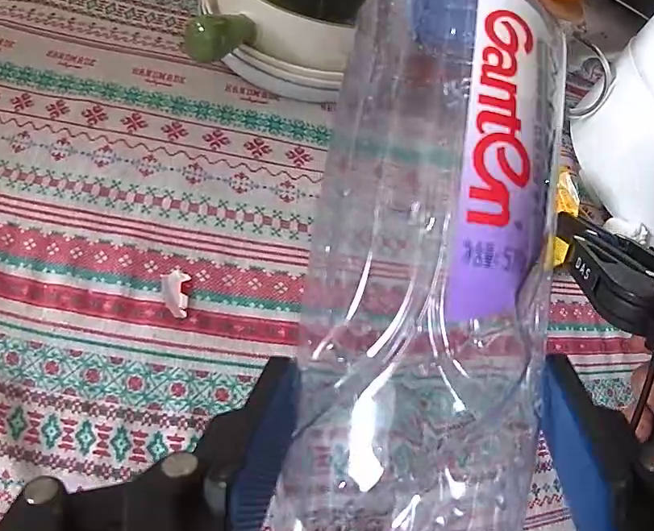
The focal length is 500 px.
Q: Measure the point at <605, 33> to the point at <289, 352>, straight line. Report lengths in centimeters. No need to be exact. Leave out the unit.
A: 51
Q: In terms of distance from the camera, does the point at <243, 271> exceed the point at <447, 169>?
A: yes
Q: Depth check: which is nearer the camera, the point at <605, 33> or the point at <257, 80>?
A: point at <257, 80>
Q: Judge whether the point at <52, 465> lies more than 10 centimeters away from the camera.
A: yes
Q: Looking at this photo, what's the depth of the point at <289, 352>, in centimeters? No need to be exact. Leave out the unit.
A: 26
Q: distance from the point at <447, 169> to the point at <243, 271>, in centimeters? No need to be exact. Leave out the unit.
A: 18
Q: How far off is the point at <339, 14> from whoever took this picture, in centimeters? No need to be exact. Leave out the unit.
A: 31
